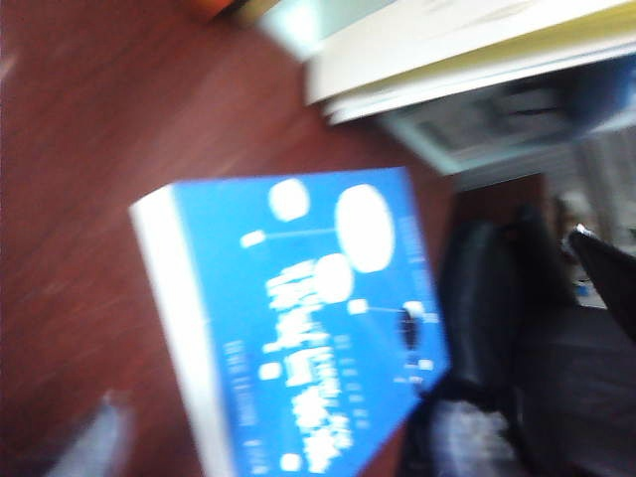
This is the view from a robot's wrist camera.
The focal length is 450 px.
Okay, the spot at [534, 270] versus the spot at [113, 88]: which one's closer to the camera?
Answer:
Going with the spot at [113, 88].
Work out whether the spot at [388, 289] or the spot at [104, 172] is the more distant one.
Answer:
The spot at [388, 289] is the farther one.
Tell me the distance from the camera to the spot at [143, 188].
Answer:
That's 19 cm.
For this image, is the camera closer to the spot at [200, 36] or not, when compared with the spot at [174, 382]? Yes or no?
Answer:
no
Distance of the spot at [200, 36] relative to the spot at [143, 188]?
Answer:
Roughly 10 cm.
